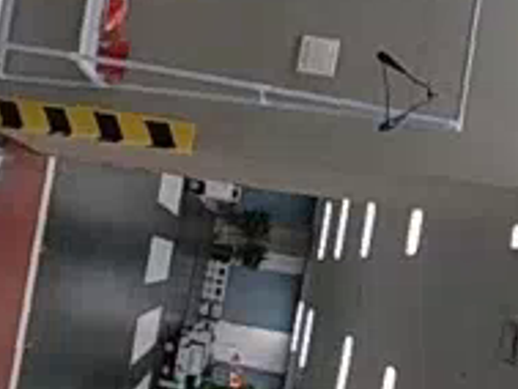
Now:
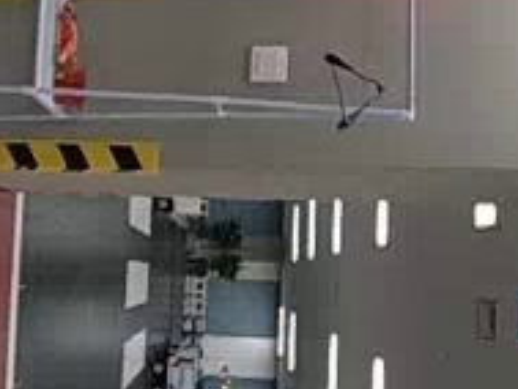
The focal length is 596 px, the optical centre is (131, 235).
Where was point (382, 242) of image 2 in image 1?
[412, 250]
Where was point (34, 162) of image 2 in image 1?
[68, 129]
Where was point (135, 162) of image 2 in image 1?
[170, 140]
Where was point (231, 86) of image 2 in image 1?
[276, 74]
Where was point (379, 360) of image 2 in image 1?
[391, 369]
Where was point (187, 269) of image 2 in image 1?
[211, 253]
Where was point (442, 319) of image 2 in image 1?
[462, 336]
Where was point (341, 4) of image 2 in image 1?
[402, 1]
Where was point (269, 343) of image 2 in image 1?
[284, 337]
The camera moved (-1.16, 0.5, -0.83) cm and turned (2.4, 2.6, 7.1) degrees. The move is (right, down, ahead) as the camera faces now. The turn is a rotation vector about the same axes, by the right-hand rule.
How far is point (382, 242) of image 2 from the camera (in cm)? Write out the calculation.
Match in image 1: (412, 250)
Lens distortion: small
Corrected for the turn = (412, 250) rotated by (-2.4, -2.6, -7.1) degrees = (381, 242)
Disparity in x = 381 - 382 = -1 px, too small to triangulate
Depth by eye: about 606.2 cm
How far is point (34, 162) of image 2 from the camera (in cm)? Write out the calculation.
Match in image 1: (68, 129)
Lens distortion: small
Corrected for the turn = (68, 129) rotated by (-2.4, -2.6, -7.1) degrees = (30, 164)
Disparity in x = 30 - 34 = -4 px, too small to triangulate
Depth by eye: about 212.9 cm
